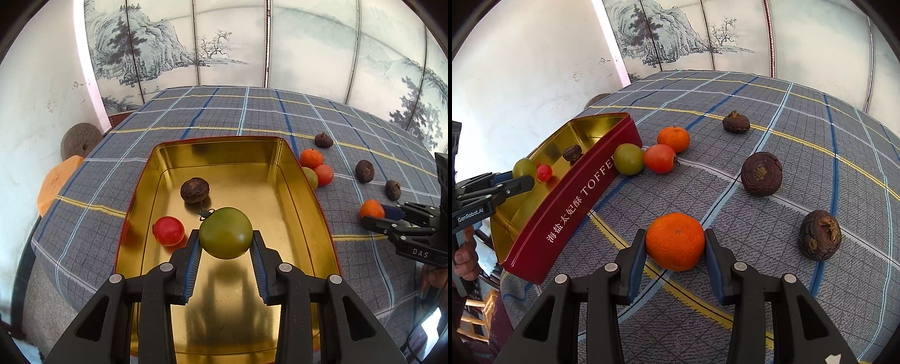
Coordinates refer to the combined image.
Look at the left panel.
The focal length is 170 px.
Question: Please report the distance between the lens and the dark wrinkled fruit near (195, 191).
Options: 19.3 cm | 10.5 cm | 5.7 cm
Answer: 19.3 cm

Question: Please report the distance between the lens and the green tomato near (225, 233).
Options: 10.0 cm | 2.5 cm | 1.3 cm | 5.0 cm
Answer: 10.0 cm

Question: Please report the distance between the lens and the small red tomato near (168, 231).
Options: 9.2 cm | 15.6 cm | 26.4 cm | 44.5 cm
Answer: 15.6 cm

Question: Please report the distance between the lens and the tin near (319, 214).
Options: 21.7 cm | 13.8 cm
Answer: 13.8 cm

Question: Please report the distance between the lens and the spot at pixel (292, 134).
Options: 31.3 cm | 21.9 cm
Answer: 31.3 cm

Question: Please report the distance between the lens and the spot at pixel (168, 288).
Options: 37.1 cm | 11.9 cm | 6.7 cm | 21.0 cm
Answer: 6.7 cm

